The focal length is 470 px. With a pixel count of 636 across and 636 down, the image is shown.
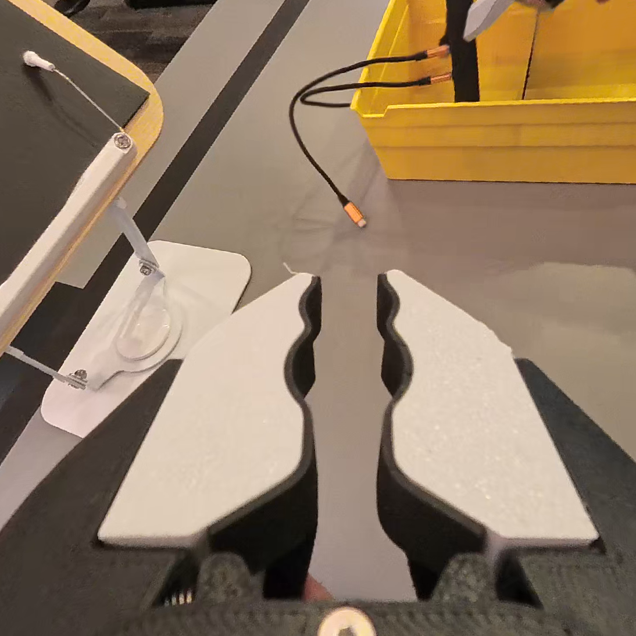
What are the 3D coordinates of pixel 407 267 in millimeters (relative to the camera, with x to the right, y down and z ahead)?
(90, -50, 442)

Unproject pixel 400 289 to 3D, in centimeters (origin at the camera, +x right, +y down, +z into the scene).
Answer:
(2.1, -0.7, 11.4)

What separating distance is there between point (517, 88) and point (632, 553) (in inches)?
22.05

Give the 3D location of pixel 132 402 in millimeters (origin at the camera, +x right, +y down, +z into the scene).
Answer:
(-32, 15, 87)

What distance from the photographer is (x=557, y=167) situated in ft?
1.339

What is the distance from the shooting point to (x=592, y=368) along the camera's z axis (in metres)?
0.344

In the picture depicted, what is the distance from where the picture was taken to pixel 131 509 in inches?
2.69

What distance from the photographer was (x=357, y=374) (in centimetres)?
40.7

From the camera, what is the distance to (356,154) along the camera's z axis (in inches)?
21.05

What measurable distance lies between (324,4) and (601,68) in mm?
427

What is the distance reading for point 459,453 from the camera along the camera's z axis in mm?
73

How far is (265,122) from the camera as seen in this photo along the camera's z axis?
2.022 feet

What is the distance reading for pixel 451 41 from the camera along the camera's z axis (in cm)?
39.9

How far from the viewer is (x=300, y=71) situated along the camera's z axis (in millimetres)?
647
